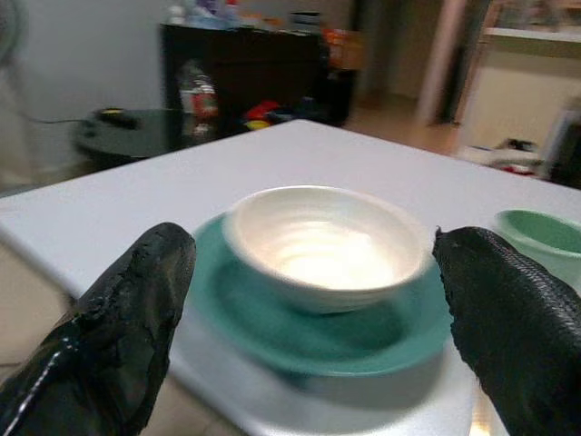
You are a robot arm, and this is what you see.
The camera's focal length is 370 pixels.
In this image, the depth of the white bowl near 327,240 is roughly 0.32 m.
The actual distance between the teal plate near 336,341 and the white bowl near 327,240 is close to 0.09 m.
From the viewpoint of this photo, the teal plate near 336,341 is 0.26 m away.
